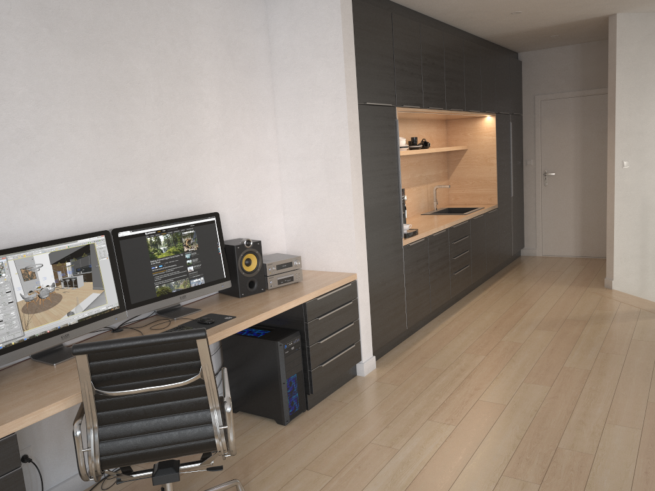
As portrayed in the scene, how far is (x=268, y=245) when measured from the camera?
406cm

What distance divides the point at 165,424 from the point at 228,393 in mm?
260

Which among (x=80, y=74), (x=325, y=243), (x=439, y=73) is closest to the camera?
(x=80, y=74)

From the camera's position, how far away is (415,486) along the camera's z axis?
2687 millimetres

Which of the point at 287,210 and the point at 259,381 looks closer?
the point at 259,381

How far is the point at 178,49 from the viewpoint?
130 inches

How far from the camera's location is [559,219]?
7.50m

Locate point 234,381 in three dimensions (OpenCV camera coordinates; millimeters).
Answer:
(-581, 853, 3542)

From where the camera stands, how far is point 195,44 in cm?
341

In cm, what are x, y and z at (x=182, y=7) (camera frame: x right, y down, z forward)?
(-85, -139, 332)

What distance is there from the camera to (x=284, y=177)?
412cm

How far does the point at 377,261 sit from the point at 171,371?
2300 millimetres

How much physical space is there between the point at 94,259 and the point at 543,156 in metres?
6.30

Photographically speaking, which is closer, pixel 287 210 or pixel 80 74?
pixel 80 74

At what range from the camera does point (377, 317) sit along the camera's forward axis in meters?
4.20

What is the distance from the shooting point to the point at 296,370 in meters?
3.42

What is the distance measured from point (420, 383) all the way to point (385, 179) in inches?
58.8

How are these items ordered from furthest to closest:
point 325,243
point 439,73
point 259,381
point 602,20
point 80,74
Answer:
point 602,20, point 439,73, point 325,243, point 259,381, point 80,74

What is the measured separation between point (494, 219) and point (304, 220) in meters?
3.28

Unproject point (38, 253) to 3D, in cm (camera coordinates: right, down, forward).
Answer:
(-127, 4, 249)

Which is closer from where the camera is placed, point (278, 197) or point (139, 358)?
point (139, 358)

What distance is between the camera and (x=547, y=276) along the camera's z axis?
258 inches

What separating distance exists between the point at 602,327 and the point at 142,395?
3.94 m
